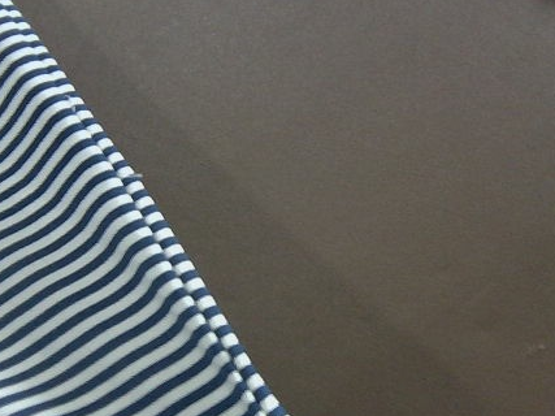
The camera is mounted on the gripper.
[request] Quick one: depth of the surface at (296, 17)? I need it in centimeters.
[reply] The depth is 21.8 centimeters.
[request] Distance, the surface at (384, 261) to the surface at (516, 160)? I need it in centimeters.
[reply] Approximately 5.7 centimeters.
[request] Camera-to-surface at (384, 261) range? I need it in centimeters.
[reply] About 19.8 centimeters.
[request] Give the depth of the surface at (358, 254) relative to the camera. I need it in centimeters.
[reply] The surface at (358, 254) sits about 19.9 centimeters away.
